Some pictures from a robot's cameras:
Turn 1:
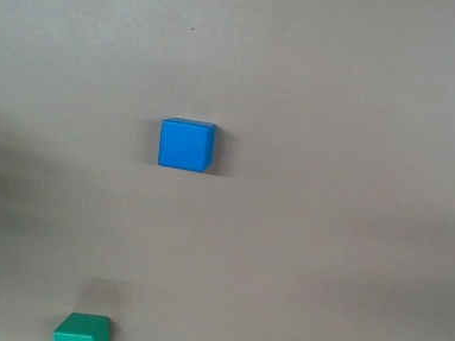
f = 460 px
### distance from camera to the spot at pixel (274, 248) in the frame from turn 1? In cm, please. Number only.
56.0

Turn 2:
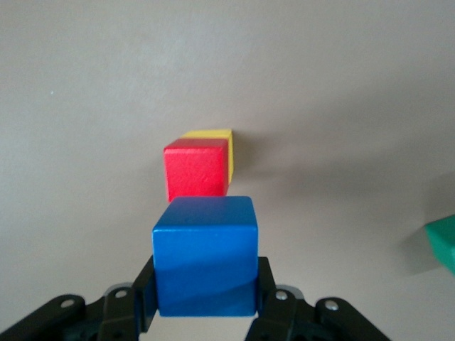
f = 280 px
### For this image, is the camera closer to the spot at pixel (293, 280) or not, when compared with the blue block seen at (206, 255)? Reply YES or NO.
NO

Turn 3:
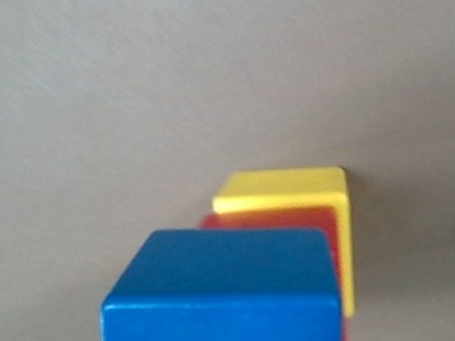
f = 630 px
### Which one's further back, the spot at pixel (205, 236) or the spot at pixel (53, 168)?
spot at pixel (53, 168)

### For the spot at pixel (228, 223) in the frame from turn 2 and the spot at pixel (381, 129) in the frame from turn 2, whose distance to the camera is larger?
spot at pixel (381, 129) in the frame from turn 2

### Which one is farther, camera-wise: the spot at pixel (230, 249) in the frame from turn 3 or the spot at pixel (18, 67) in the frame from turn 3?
spot at pixel (18, 67) in the frame from turn 3

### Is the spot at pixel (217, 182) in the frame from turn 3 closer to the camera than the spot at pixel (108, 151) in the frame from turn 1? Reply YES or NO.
YES

